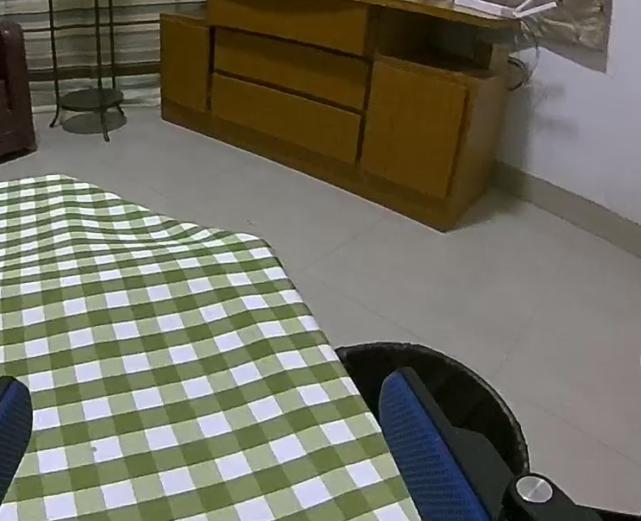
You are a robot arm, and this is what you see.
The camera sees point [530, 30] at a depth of 1.63m.
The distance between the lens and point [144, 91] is 2.23m.
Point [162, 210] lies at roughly 1.54m from the camera.
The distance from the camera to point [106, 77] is 2.09m.
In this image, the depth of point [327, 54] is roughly 1.60m.
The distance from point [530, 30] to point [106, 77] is 1.74m.
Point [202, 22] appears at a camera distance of 1.82m.
